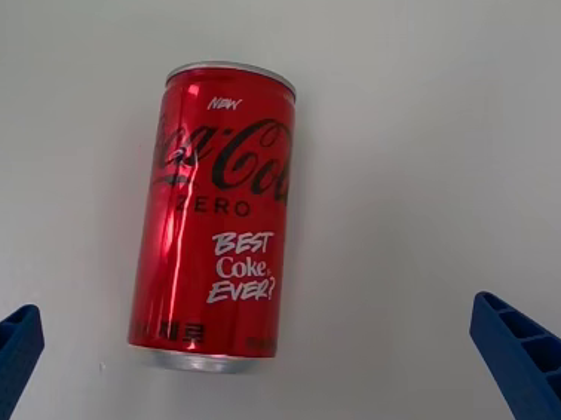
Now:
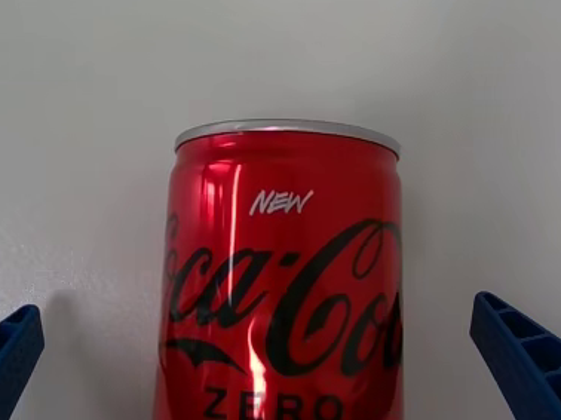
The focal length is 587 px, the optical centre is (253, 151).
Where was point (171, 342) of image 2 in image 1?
[158, 179]
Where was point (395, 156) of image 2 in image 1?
[292, 94]
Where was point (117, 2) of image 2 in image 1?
[133, 3]
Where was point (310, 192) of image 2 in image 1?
[241, 99]
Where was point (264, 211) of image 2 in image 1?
[215, 107]
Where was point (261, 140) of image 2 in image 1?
[216, 72]
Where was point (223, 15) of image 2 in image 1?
[199, 17]
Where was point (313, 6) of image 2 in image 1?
[257, 16]
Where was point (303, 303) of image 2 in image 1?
[232, 154]
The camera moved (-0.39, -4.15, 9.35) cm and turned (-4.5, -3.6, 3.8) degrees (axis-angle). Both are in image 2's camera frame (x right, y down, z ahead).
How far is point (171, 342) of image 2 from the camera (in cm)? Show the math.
Match in image 1: (158, 179)
Lens distortion: small
Corrected for the turn = (158, 179) rotated by (4.5, 3.6, -3.8) degrees = (196, 138)
Parallax in y = 138 - 342 = -204 px
Pixels from centre = 138 - 151 = -13 px
Depth = (focal length * move down - pixels from centre * move ahead) / parallax = (587 * (-4.15) - (-13) * 9.35) / (-204) = (-2436.05 - (-121.55)) / (-204) = -2314.5 / (-204) = 11.3 cm
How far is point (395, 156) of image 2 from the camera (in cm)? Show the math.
Match in image 1: (292, 94)
Lens distortion: small
Corrected for the turn = (292, 94) rotated by (4.5, 3.6, -3.8) degrees = (324, 43)
Parallax in y = 43 - 156 = -113 px
Pixels from centre = 43 - 151 = -108 px
Depth = (focal length * move down - pixels from centre * move ahead) / parallax = (587 * (-4.15) - (-108) * 9.35) / (-113) = (-2436.05 - (-1009.8)) / (-113) = -1426.25 / (-113) = 12.6 cm
